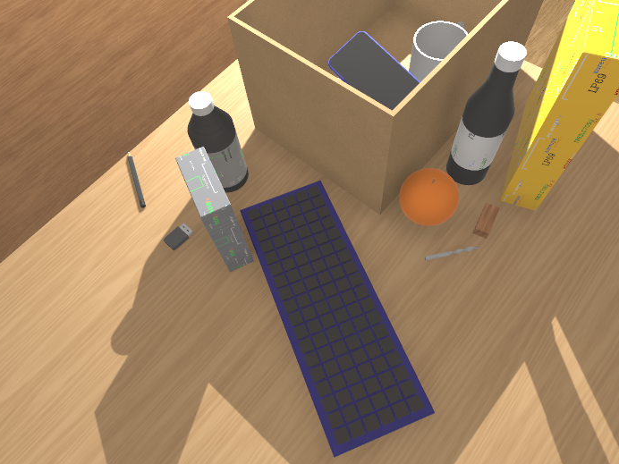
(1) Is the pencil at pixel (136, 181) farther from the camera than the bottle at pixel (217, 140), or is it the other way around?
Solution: the pencil
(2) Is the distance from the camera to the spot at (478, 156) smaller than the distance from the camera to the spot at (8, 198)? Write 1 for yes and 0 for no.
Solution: 1
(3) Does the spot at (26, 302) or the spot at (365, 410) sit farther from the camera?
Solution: the spot at (26, 302)
